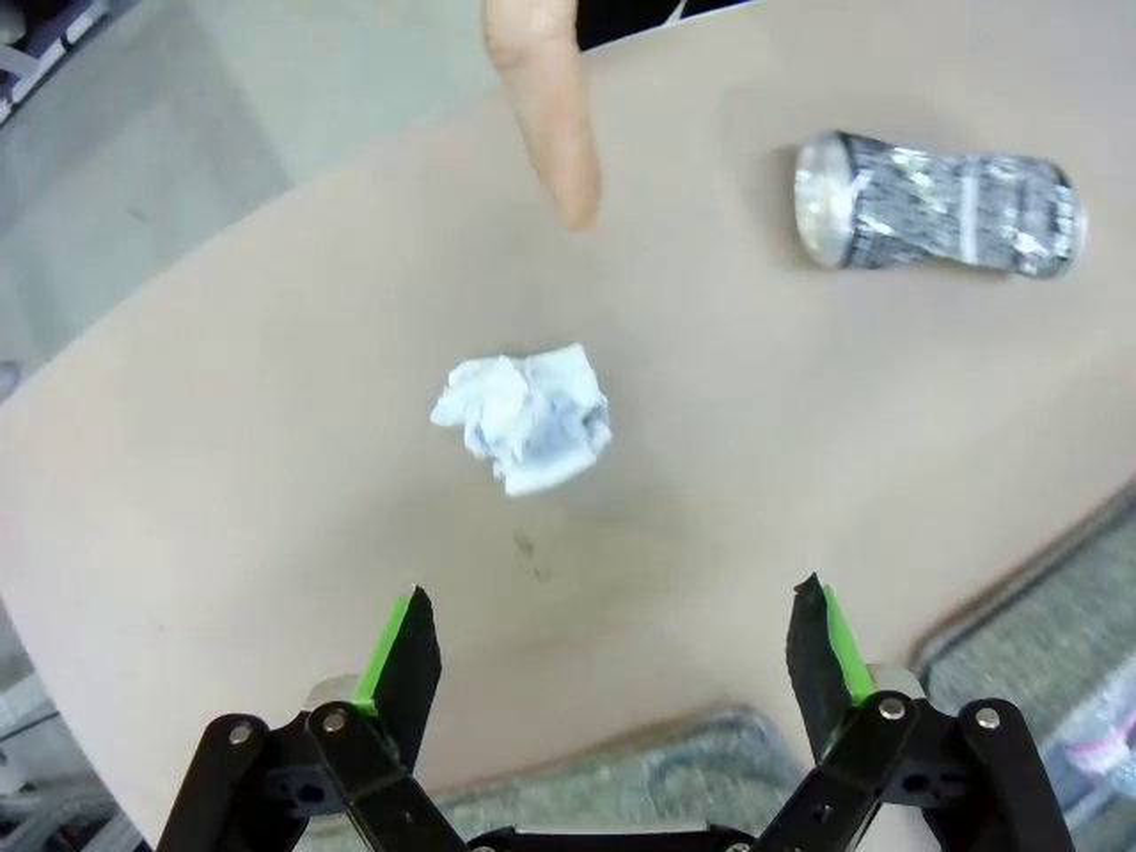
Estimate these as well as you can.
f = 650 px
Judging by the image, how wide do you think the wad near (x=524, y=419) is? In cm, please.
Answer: 5.4 cm
